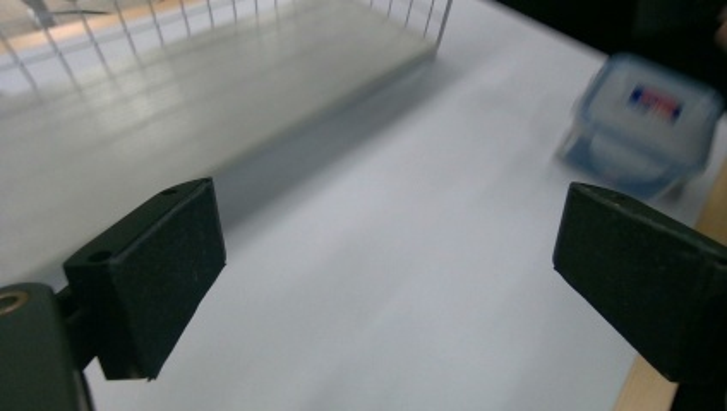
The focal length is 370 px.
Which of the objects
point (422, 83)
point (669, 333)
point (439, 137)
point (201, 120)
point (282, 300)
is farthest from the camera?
point (422, 83)

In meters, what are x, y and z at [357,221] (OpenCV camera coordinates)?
(-0.004, 0.011, 0.255)

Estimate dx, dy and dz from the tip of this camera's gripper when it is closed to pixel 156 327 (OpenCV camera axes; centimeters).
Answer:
(-4.9, 2.1, -4.1)

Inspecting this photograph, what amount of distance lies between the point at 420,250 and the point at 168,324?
0.191 metres

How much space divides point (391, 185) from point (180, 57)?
21.5 cm

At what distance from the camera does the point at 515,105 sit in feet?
1.190

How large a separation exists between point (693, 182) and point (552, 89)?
0.151 metres

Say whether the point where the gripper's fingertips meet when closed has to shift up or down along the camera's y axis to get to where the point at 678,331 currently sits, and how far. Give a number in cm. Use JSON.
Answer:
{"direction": "down", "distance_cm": 2.1}

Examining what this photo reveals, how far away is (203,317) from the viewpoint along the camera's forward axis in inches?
8.00

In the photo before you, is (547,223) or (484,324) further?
(547,223)

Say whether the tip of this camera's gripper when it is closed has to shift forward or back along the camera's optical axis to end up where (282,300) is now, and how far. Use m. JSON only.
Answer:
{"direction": "forward", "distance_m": 0.104}

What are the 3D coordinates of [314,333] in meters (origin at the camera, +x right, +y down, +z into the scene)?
(-0.027, 0.071, 0.206)

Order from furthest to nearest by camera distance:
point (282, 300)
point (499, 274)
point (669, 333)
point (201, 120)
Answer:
point (201, 120) > point (499, 274) > point (282, 300) > point (669, 333)

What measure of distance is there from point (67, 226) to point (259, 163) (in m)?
0.120

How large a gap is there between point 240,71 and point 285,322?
219 mm

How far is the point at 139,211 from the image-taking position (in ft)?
0.253

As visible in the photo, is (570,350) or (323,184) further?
(323,184)

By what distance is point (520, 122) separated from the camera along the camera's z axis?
348 mm

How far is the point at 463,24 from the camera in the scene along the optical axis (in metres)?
0.449

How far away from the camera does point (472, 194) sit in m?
0.285

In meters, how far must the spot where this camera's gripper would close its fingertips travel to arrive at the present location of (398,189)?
0.168

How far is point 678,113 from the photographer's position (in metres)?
0.302

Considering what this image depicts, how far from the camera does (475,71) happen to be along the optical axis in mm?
390

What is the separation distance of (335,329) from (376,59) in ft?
0.835

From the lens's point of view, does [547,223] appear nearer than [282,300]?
No

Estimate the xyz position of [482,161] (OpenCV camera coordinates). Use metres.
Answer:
(0.098, -0.037, 0.308)

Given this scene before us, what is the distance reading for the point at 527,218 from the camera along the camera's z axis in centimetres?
27.8
